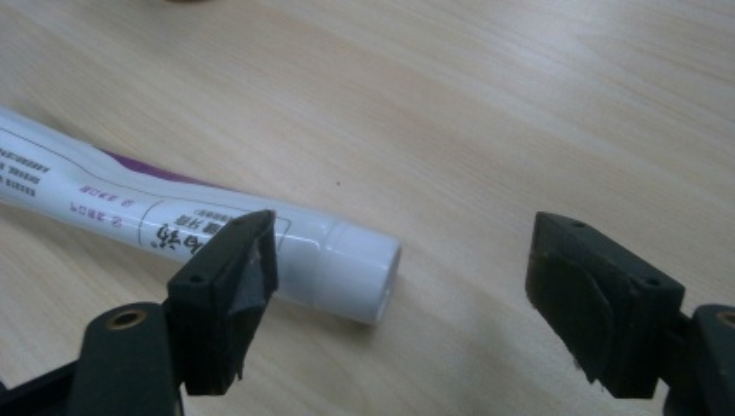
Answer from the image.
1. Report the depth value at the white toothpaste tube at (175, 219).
4.5 in.
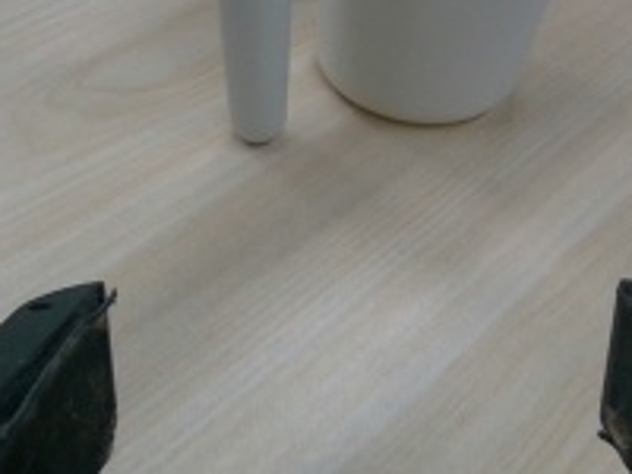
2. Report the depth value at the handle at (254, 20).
6.9 in.
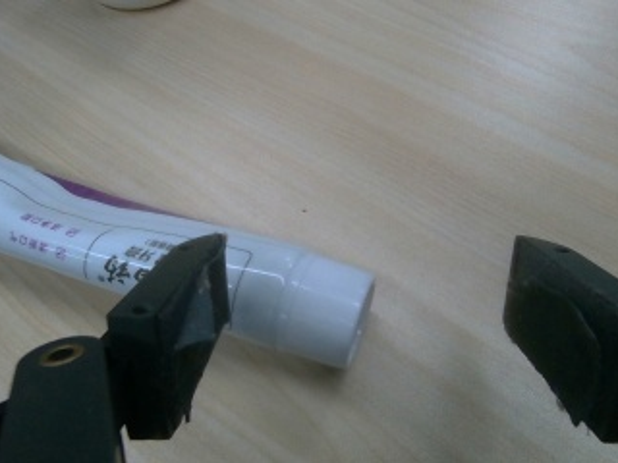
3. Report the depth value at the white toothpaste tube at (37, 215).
5.0 in.
